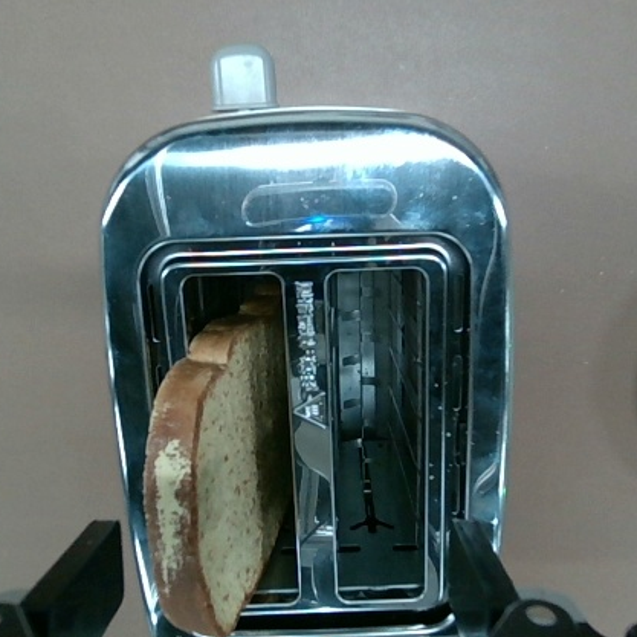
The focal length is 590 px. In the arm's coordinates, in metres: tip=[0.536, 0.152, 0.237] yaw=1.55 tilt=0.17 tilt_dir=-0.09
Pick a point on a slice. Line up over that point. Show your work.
Slice: at (219, 466)
Where the gripper would land: (298, 434)
Offset right in the image ≈ -0.025 m
Offset up in the image ≈ 0.001 m
Image right, in the arm's axes = (cos(yaw), sin(yaw)) = (cos(1.55), sin(1.55)) = (0.021, 1.000)
Image up, in the arm's axes = (-sin(yaw), cos(yaw)) = (-1.000, 0.021)
Move = offset right * image right + offset up * image up = -0.025 * (0.021, 1.000) + 0.001 * (-1.000, 0.021) = (-0.002, -0.025) m
New position = tip + move = (0.536, 0.152) + (-0.002, -0.025) = (0.534, 0.127) m
Distance to move = sqrt((-0.002)^2 + (-0.025)^2) = 0.025 m
Lined up before moving (within 0.02 m)? 0.025 >= 0.02, so no
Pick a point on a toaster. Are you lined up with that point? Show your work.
Toaster: at (365, 213)
Where the gripper would land: (298, 434)
Offset right in the image ≈ 0.025 m
Offset up in the image ≈ 0.084 m
Image right, in the arm's axes = (cos(yaw), sin(yaw)) = (cos(1.55), sin(1.55)) = (0.021, 1.000)
Image up, in the arm's axes = (-sin(yaw), cos(yaw)) = (-1.000, 0.021)
Move = offset right * image right + offset up * image up = 0.025 * (0.021, 1.000) + 0.084 * (-1.000, 0.021) = (-0.083, 0.027) m
New position = tip + move = (0.536, 0.152) + (-0.083, 0.027) = (0.453, 0.179) m
Distance to move = sqrt((-0.083)^2 + 0.027^2) = 0.087 m
Lined up (within 0.02 m)? 0.087 >= 0.02, so no
